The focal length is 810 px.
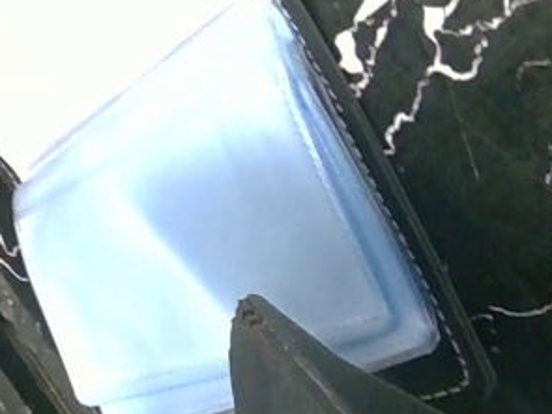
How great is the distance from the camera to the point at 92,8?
0.178 metres

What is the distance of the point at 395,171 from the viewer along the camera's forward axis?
0.158 meters

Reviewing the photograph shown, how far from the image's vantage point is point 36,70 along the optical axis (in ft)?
0.632

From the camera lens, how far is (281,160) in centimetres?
15.8

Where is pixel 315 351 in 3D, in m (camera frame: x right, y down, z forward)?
(0.005, 0.020, 0.116)

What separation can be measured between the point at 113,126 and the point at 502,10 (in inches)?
3.28

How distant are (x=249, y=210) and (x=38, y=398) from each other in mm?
129

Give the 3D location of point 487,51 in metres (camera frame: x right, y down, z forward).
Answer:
(0.034, -0.026, 0.144)

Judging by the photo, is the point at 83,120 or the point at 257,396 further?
the point at 83,120

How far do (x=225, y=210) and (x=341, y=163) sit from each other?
0.026m

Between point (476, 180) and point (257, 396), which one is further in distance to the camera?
point (476, 180)

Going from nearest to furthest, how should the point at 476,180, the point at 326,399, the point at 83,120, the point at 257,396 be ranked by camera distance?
the point at 326,399, the point at 257,396, the point at 476,180, the point at 83,120

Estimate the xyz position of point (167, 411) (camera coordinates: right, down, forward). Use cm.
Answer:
(-2.6, 4.8, 19.2)

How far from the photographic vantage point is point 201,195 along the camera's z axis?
170 mm

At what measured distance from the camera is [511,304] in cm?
15.2

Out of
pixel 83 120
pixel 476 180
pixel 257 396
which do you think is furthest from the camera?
pixel 83 120

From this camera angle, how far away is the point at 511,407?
15.6 cm

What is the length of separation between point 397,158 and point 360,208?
11 millimetres

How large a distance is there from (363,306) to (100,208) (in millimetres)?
66

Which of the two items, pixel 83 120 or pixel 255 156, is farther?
pixel 83 120

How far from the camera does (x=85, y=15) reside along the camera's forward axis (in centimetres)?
17.9

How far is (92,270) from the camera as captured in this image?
192mm
